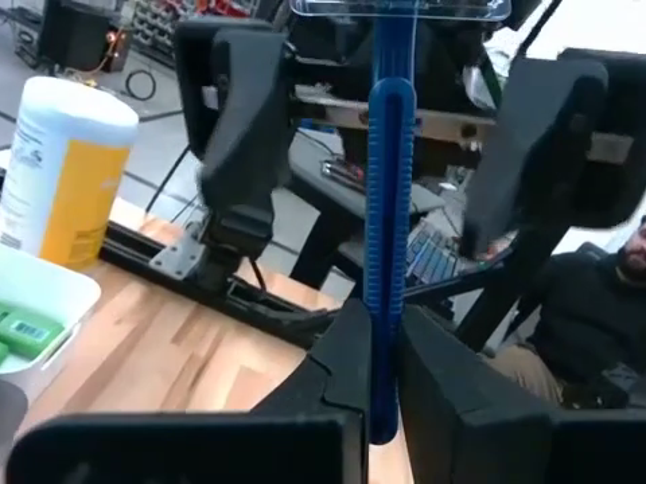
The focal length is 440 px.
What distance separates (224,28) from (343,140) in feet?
0.210

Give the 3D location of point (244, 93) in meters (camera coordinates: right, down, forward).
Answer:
(-0.027, -0.051, 0.149)

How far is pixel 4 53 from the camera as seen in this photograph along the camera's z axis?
146.69 inches

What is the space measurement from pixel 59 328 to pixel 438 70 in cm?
42.5

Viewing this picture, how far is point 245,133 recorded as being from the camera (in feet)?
0.439

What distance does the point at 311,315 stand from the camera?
613 millimetres

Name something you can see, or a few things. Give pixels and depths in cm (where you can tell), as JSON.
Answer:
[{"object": "seated person", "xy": [633, 270]}, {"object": "slim dark-blue razor", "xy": [389, 202], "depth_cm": 9.1}]

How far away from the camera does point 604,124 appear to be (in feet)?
0.481

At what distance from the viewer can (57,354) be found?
1.237ft

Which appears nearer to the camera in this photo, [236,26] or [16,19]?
[236,26]

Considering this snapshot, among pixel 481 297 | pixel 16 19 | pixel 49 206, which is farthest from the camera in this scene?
pixel 16 19

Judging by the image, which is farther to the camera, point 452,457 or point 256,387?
point 256,387

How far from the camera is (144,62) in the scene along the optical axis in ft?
15.896

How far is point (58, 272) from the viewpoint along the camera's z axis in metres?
0.425

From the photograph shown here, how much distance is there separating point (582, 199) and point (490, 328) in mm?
457

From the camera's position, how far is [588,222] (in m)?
0.160

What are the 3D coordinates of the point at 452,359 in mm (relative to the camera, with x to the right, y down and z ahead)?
(22, 20, 74)

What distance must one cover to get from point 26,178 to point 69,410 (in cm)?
23.4
